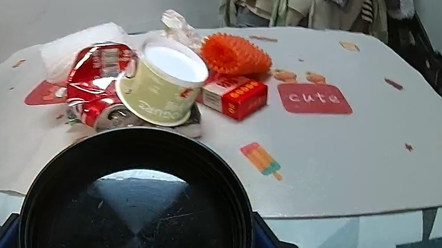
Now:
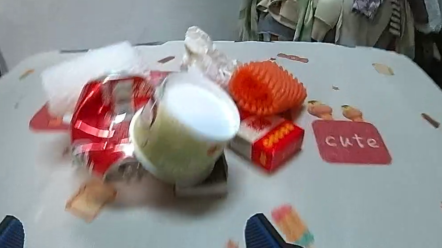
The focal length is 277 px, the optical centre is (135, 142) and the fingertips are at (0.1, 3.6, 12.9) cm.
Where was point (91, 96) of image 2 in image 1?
[84, 61]
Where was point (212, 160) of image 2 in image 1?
[186, 105]
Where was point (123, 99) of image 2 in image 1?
[110, 64]
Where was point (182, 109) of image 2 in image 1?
[158, 61]
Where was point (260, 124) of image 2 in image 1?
[228, 83]
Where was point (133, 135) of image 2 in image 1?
[118, 87]
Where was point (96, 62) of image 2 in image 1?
[87, 37]
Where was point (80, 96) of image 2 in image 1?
[75, 60]
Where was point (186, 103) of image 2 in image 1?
[161, 57]
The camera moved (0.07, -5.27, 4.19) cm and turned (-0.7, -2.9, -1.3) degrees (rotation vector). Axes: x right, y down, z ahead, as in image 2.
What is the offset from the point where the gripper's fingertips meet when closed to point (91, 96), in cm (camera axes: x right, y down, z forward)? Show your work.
Match in image 1: (84, 61)
Lens distortion: too large to triangulate
Depth by eye ≈ 26.0 cm
Right of the camera = (x − centre x) × depth ÷ focal length = (91 − 135) × 26.0 ÷ 277 = -4.1 cm
Down from the camera = (y − centre y) × depth ÷ focal length = (96 − 142) × 26.0 ÷ 277 = -4.3 cm
Offset = (right, down, depth) − fingertips = (-4.1, -4.3, 26.0) − (0.1, 3.6, 12.9) = (-4.2, -7.9, 13.1) cm
Would closing now pinch that exact spot? no
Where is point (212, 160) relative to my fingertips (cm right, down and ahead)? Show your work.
Match in image 1: (186, 105)
Lens distortion: small
Without the rotation = (186, 105) rotated by (0.7, 2.9, 1.3) degrees = (202, 102)
Disparity in y = 102 − 160 = -58 px
Pixels from centre = 102 − 142 = -40 px
Depth = (focal length × move down − pixels from centre × move ahead) ÷ disparity = (277 × (-5.27) − (-40) × 4.19) ÷ (-58) = (-1459.79 − (-167.6)) ÷ (-58) = -1292.19 ÷ (-58) = 22.3 cm
Right of the camera ≈ 6.3 cm
Down from the camera ≈ 1.6 cm
Offset = (right, down, depth) − fingertips = (6.3, 1.6, 22.3) − (0.1, 3.6, 12.9) = (6.2, -2.0, 9.4) cm
Would closing now pinch that exact spot? no
